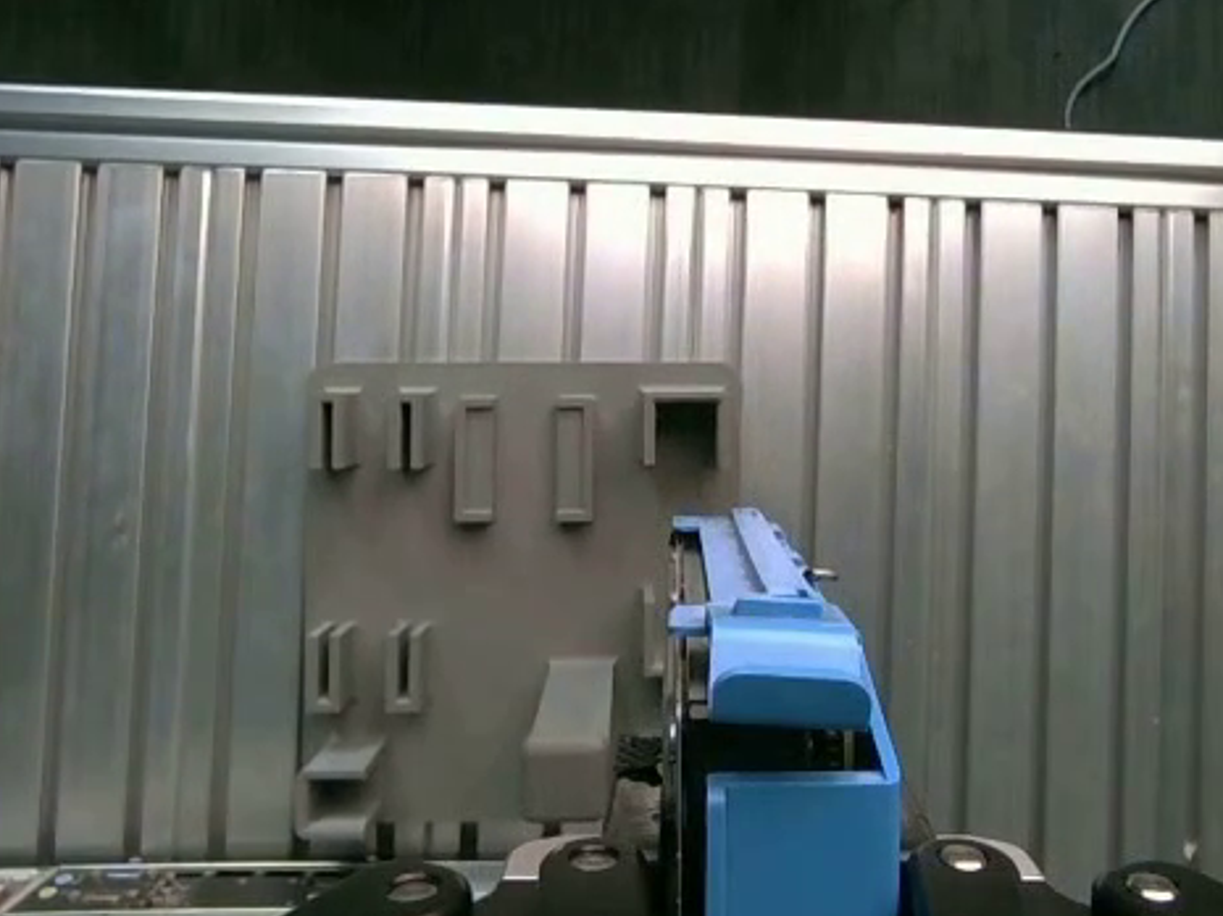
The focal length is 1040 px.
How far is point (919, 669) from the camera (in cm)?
51.3
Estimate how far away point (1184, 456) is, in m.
0.526
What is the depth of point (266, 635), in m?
0.496
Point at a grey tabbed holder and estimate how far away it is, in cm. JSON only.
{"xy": [490, 501], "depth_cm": 49.2}
